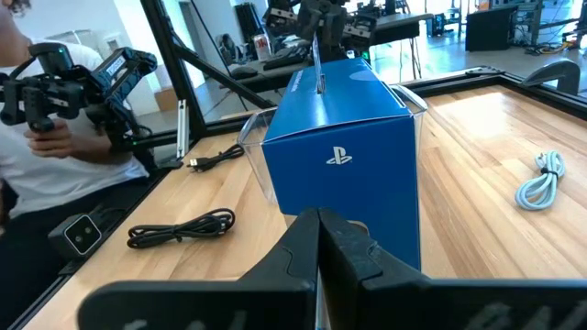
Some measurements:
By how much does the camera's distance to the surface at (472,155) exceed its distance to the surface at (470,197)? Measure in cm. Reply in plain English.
By about 7.8 cm.

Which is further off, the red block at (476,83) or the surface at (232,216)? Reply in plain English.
I can't answer that: there isn't a red block in the photo.

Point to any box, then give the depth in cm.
(339,146), 12.4 cm

